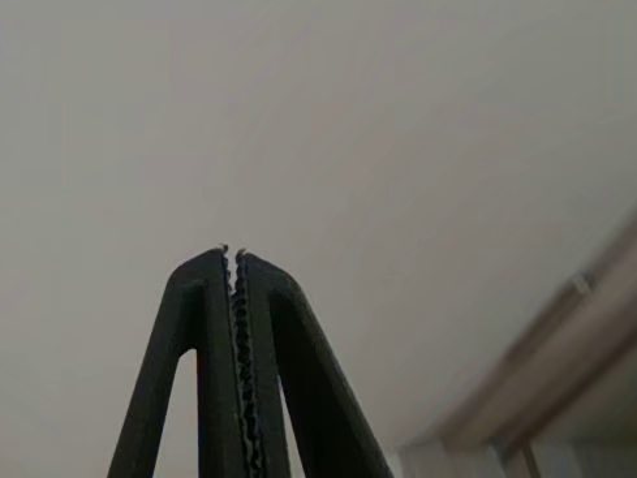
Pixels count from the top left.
Prompt: What's the camera's distance to the spot at pixel (146,198) in cm? Leave out the unit.
Response: 54.3

Prompt: What's the additional depth of the spot at pixel (585,241) compared with the spot at pixel (460,84) in cm? Leave out the unit.
Response: 16.8

Prompt: How far is the spot at pixel (25,418) from me, looking through this camera in cm? Leave out the unit.
Response: 72.6

